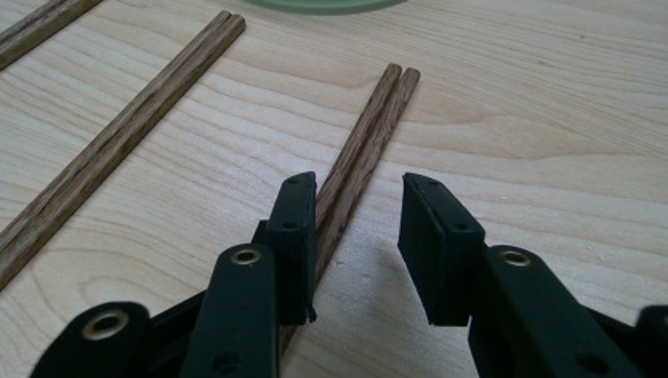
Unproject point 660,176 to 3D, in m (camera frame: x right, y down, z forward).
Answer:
(0.126, -0.005, 0.135)

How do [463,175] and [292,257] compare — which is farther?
[463,175]

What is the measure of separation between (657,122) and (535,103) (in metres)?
0.050

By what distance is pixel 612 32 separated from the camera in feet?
0.597

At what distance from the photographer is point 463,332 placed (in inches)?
4.11

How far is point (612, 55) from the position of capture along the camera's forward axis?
0.172 m

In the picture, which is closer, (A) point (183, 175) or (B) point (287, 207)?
(B) point (287, 207)

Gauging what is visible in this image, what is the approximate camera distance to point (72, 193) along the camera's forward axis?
0.121m

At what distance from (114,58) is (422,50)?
0.487 ft

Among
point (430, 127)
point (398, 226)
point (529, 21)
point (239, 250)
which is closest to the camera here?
point (239, 250)

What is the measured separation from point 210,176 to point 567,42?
0.609 ft

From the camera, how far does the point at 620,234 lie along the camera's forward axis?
12.2cm

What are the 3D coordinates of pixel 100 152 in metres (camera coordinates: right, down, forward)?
(-0.088, -0.014, 0.129)

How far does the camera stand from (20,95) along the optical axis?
0.151 metres

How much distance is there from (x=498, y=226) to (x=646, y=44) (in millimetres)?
143

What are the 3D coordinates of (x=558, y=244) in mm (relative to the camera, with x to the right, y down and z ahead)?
(77, 19, 120)

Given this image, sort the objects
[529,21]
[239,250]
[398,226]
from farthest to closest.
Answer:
[529,21], [398,226], [239,250]

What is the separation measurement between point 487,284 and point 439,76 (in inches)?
4.77

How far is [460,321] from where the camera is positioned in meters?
0.076

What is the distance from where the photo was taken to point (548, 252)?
4.65 inches

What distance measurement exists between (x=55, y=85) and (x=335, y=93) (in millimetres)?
126

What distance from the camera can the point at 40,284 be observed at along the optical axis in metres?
0.109
